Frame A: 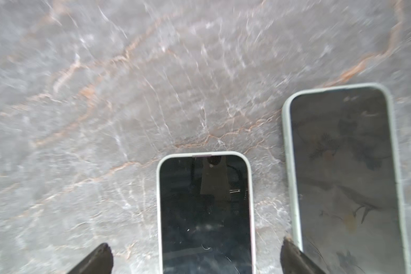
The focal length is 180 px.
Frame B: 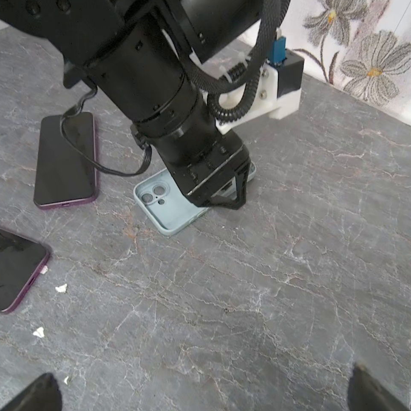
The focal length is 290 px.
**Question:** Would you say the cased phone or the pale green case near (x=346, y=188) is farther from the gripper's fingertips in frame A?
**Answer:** the pale green case

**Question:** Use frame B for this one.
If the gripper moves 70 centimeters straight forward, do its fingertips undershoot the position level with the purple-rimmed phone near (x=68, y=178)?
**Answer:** no

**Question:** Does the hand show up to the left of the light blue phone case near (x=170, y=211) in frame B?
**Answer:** no

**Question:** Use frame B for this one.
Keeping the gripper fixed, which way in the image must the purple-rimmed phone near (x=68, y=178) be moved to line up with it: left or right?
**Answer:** right

